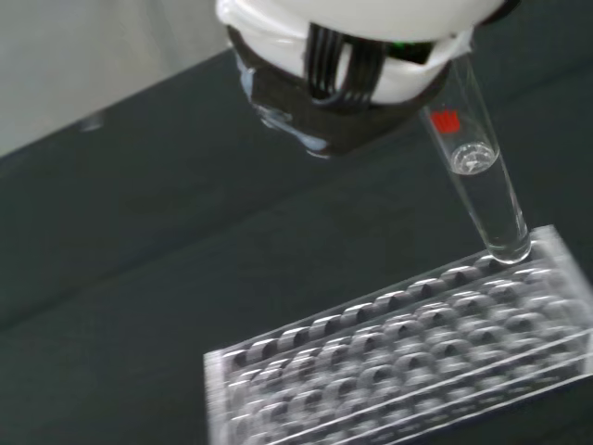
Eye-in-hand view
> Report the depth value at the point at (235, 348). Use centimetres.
49.6 cm.
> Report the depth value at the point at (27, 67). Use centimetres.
103.0 cm.
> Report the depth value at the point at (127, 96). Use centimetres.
83.1 cm.
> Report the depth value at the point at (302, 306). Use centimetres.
50.6 cm.
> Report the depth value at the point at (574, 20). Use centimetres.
61.8 cm.
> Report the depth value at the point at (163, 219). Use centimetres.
63.9 cm.
